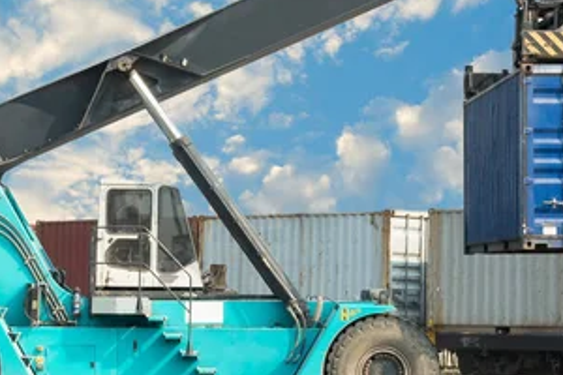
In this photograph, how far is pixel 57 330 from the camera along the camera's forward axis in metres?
15.8

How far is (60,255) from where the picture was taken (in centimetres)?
3150

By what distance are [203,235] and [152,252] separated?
13.5 meters

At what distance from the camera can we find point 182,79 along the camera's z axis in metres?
16.4

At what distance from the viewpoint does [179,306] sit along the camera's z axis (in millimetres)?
15758

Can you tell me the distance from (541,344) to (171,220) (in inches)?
404

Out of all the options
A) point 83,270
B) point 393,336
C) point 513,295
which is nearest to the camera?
point 393,336

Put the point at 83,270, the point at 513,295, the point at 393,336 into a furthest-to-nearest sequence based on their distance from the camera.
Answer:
the point at 83,270
the point at 513,295
the point at 393,336

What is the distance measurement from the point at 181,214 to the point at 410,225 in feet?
35.5

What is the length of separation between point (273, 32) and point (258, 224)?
1248cm

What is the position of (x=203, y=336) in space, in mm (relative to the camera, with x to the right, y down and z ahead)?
(-868, 1665, 15680)

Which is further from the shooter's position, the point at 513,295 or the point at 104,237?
the point at 513,295

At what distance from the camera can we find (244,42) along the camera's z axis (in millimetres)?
16324

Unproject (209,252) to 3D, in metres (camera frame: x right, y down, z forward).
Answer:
(-1.50, 1.35, 29.21)

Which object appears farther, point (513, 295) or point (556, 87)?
point (513, 295)

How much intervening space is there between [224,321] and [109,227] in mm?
1681

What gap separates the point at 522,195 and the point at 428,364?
214 cm

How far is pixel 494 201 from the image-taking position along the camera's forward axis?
16.7m

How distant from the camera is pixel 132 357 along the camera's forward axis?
1568 centimetres

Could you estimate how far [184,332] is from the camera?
15685mm

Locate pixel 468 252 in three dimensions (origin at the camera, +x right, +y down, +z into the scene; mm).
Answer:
(2360, 818, 17623)

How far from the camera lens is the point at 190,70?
642 inches

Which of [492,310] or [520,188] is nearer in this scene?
[520,188]
